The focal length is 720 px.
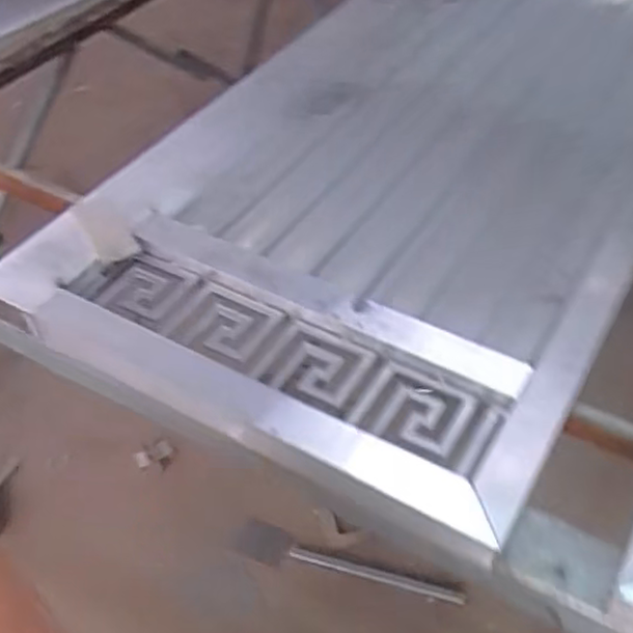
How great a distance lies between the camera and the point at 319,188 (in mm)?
1081

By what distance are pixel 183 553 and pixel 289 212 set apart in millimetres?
942

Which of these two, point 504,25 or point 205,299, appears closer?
point 205,299

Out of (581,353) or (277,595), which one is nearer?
(581,353)

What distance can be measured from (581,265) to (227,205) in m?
0.503

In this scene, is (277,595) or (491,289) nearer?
(491,289)

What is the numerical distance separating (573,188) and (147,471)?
1176mm

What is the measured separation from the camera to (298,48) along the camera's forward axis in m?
1.327

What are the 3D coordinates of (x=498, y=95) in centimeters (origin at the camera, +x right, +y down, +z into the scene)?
(31.5, -37.3, 125.8)

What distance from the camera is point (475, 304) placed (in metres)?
0.871

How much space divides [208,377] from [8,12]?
110.2cm

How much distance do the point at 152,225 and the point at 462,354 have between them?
0.447m

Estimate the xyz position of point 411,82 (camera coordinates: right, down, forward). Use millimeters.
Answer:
(172, -411, 1312)

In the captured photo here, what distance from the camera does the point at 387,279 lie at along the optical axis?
36.55 inches

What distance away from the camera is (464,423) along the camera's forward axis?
0.771 metres

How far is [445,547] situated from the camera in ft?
2.224

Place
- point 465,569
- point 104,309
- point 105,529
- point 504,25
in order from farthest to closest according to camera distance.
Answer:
point 105,529 → point 504,25 → point 104,309 → point 465,569

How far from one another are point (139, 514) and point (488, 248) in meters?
1.112

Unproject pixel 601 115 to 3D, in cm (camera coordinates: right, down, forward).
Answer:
(48.0, -33.2, 121.8)

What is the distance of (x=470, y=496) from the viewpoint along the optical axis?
26.70 inches

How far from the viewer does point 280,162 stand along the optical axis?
1156mm

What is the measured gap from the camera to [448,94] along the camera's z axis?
125.6cm

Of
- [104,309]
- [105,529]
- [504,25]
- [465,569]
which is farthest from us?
[105,529]
